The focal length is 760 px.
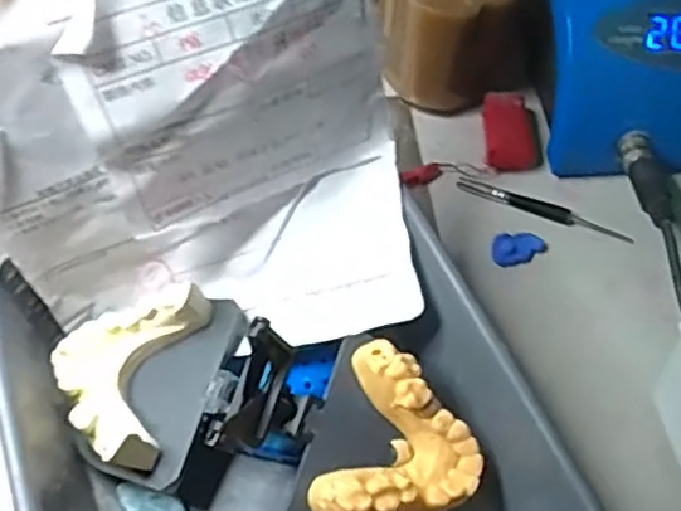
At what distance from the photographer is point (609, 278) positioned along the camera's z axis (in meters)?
0.349

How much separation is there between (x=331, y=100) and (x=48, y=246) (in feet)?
0.372

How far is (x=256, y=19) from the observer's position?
24.3 centimetres

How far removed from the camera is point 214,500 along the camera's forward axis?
286 mm

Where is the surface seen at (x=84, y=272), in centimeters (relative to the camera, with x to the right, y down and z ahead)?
(-9.7, 0.6, 29.8)

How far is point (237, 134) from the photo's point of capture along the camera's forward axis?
0.267 m

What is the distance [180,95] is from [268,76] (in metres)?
0.030

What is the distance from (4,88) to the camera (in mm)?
234

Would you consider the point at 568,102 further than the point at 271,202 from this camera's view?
Yes

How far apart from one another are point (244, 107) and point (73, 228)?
76 mm

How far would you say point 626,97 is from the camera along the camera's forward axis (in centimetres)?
36.1

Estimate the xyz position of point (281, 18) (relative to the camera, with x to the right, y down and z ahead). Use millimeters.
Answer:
(-19, -76, 247)

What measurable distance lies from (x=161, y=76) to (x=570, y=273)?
20.8 cm

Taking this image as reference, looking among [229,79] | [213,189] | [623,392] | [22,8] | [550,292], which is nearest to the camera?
[22,8]

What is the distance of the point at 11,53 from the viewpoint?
0.227 meters

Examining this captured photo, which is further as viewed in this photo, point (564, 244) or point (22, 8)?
point (564, 244)

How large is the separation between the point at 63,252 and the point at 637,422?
0.774ft

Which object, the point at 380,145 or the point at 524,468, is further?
the point at 380,145

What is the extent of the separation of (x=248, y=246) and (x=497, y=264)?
0.398 feet

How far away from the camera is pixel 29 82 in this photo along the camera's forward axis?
0.774 feet

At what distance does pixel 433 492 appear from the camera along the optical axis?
25.8cm

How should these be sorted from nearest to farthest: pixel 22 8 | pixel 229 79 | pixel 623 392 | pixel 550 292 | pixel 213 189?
pixel 22 8 < pixel 229 79 < pixel 213 189 < pixel 623 392 < pixel 550 292

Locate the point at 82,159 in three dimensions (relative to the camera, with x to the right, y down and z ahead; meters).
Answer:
(-0.086, -0.032, 0.262)
